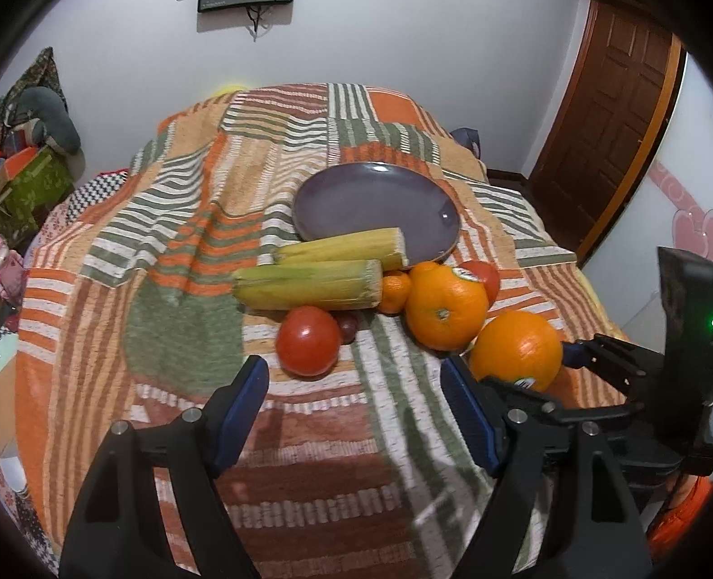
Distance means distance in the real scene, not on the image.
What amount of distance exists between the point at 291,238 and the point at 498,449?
0.865 ft

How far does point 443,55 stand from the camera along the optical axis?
1.014 m

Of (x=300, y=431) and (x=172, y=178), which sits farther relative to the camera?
(x=172, y=178)

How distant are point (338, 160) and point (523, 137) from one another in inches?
78.57

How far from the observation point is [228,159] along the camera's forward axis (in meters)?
0.338

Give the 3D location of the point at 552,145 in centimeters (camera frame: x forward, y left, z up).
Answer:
(150.4, -148.1, 108.1)

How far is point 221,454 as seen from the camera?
63 millimetres

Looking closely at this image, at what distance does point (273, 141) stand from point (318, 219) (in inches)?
9.08

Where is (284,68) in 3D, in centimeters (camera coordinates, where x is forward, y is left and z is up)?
(92.0, 32.1, 98.8)

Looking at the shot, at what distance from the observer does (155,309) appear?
7.41 inches

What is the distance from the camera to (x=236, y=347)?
0.648ft

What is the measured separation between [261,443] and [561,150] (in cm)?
232.8

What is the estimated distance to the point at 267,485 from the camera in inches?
5.03

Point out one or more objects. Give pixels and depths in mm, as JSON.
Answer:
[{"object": "striped patchwork blanket", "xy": [184, 339], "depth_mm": 188}]

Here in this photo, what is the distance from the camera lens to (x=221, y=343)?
19.8 cm

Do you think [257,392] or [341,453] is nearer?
[257,392]

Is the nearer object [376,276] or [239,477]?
[239,477]

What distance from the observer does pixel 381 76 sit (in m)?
1.077
